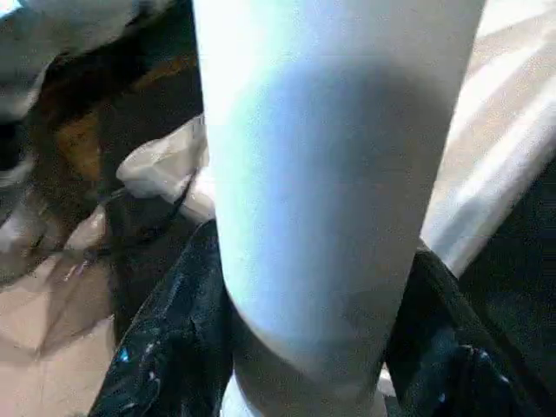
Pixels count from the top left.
Prompt: Find the distance between the white tube seen at [330, 175] and point [429, 361].
Options: 2.3 cm | 7.4 cm | 4.1 cm
Response: 4.1 cm

Prompt: What distance is the white tube seen at [330, 175] from the camera at?
Options: 8.3 cm | 4.9 cm | 14.1 cm
Response: 4.9 cm

Prompt: I'm wondering how far point [315, 32] is from point [175, 282].
Options: 11.4 cm | 3.1 cm | 7.4 cm | 4.8 cm
Response: 4.8 cm

Prompt: Distance of point [315, 32] from the lens?
Options: 2.1 cm | 7.7 cm | 1.1 cm | 4.1 cm
Response: 4.1 cm

